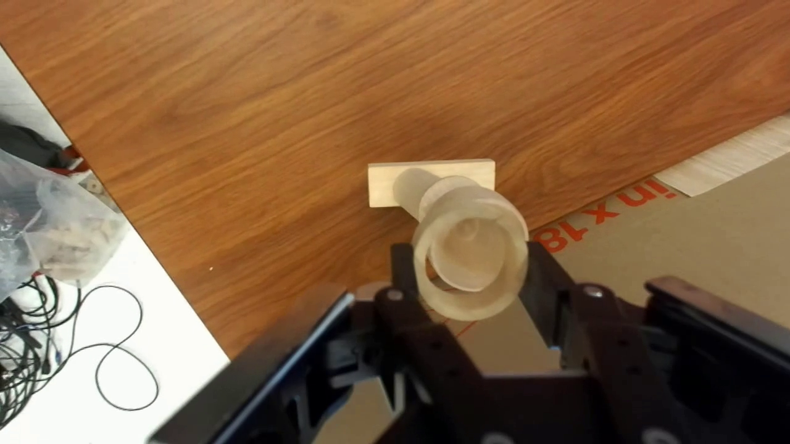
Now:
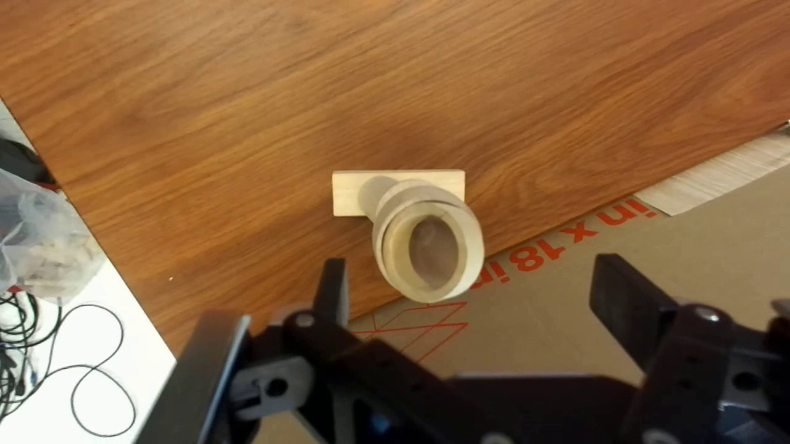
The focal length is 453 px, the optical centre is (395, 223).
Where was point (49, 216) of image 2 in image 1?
[64, 201]
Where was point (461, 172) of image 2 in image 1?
[492, 162]
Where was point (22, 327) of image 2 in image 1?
[43, 309]
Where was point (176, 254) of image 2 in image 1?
[216, 245]
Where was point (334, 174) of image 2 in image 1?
[370, 167]
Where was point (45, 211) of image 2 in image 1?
[61, 196]
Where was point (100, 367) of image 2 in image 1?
[121, 345]
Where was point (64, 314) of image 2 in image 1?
[83, 296]
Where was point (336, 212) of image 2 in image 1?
[371, 203]
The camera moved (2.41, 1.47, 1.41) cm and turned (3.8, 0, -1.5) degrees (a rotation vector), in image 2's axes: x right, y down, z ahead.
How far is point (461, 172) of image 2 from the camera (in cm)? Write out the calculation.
Match in image 1: (492, 162)
Lens distortion: small
Corrected for the turn = (492, 162) rotated by (-3.8, 0, 1.5) degrees = (493, 195)
Shift in x = 493 - 461 = 32 px
Pixels from centre = 493 - 395 = 98 px
Depth = (focal length * move right - pixels from centre * move ahead) / shift = (453 * 2.41 - 98 * 1.41) / 32 = (1091.73 - 138.18) / 32 = 953.55 / 32 = 29.8 cm
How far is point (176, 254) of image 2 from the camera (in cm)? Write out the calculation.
Match in image 1: (216, 245)
Lens distortion: small
Corrected for the turn = (216, 245) rotated by (-3.8, 0, 1.5) degrees = (214, 271)
Shift in x = 214 - 176 = 38 px
Pixels from centre = 214 - 395 = -181 px
Depth = (focal length * move right - pixels from centre * move ahead) / shift = (453 * 2.41 - (-181) * 1.41) / 38 = (1091.73 - (-255.21)) / 38 = 1346.94 / 38 = 35.4 cm
